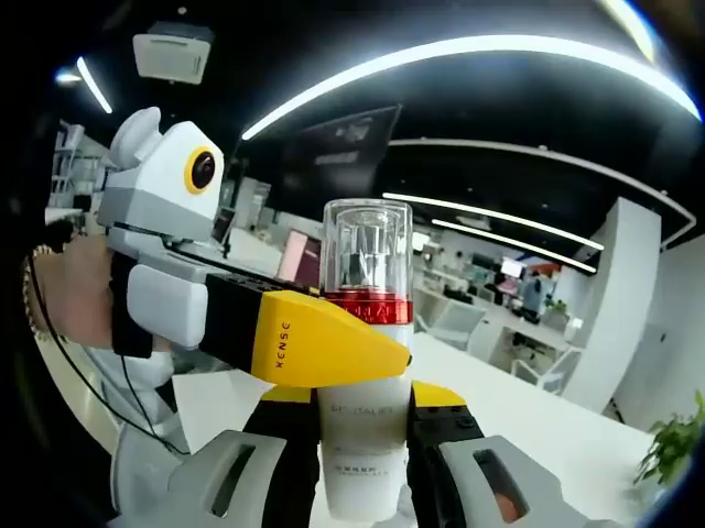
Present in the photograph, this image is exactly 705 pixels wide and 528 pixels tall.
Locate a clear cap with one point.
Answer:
[367, 248]

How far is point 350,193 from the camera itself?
0.548 meters

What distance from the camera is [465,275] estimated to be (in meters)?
5.285

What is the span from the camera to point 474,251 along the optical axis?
519.2 cm

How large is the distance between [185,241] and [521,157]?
3440 mm

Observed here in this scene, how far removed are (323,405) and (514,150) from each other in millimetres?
3176

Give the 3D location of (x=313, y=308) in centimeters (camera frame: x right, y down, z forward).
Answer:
(-1.5, 1.0, 6.3)

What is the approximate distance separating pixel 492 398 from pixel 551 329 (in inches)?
112.64

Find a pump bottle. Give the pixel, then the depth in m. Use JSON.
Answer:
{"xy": [362, 435], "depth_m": 0.078}

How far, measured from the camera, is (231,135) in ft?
11.277

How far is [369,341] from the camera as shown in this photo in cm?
6.8

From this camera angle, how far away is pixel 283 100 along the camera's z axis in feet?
7.734

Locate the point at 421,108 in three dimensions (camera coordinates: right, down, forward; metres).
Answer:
(0.673, -2.017, 2.247)

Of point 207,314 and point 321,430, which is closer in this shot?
point 207,314

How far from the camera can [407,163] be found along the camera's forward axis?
3932 mm

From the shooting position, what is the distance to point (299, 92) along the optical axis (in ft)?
6.498

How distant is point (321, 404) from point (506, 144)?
319.2cm

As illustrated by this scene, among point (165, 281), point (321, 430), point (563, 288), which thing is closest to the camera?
point (165, 281)

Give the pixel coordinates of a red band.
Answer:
(369, 308)

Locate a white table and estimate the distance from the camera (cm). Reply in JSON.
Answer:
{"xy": [518, 413], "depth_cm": 59.3}

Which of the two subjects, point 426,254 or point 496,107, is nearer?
point 496,107
